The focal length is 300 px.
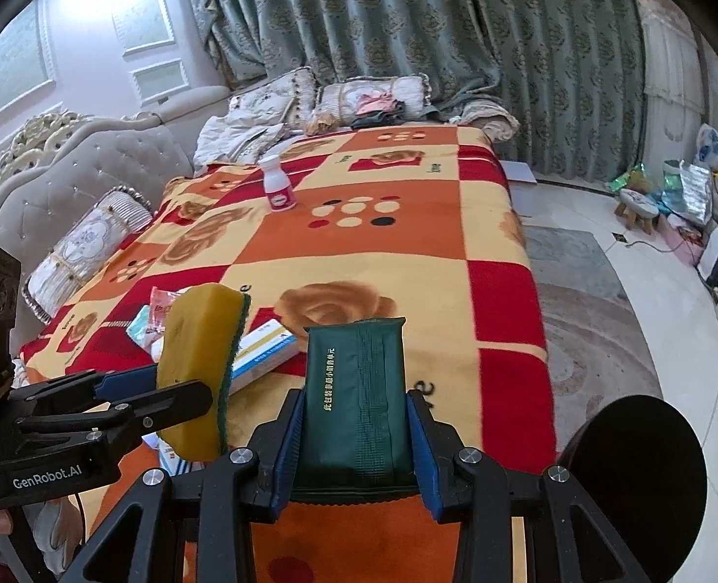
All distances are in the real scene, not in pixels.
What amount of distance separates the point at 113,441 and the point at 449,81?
1.960 metres

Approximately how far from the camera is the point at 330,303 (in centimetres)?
33.1

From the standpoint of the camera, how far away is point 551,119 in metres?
1.446

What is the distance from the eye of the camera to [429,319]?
0.287 metres

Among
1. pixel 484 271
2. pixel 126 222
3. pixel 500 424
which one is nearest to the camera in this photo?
pixel 500 424

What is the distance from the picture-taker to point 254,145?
1490mm

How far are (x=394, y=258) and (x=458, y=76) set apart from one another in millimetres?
1682

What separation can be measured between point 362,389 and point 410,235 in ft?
1.045

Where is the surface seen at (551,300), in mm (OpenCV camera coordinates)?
(662, 15, 893)

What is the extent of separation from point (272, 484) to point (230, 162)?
5.510 ft

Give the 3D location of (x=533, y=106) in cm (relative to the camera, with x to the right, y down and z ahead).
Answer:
(111.7, -122.1, 143.8)

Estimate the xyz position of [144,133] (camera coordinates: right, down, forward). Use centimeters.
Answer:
(-113.4, -89.7, 116.3)

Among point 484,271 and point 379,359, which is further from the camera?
point 484,271

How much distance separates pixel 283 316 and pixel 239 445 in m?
0.153

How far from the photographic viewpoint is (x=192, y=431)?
0.122 metres

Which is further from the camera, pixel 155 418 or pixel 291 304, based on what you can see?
pixel 291 304

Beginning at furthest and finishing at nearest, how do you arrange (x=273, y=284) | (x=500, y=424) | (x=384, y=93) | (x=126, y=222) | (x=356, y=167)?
1. (x=384, y=93)
2. (x=126, y=222)
3. (x=356, y=167)
4. (x=273, y=284)
5. (x=500, y=424)

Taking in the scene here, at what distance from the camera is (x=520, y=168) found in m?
1.318

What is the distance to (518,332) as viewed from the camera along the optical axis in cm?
25.6

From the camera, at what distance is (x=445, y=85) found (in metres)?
1.422

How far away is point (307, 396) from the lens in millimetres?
116

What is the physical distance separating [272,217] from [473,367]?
439 mm

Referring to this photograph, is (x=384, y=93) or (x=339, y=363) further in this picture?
(x=384, y=93)
